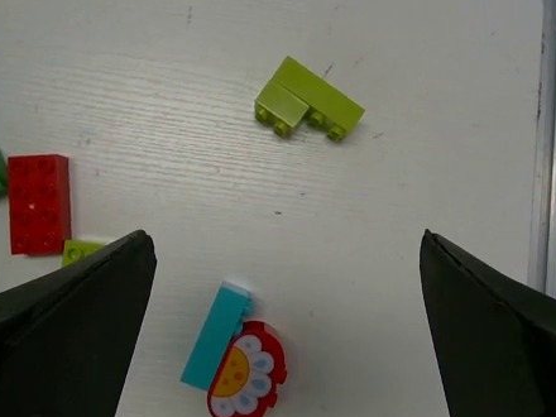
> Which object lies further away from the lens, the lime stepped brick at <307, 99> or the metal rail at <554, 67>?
the metal rail
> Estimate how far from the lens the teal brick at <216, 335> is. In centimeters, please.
roughly 31.6 cm
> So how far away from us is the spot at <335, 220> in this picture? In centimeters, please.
roughly 35.5 cm
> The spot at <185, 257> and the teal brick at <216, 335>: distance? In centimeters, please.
roughly 6.2 cm
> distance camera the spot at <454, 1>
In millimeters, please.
roughly 364 mm
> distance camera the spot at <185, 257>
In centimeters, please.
roughly 34.9 cm
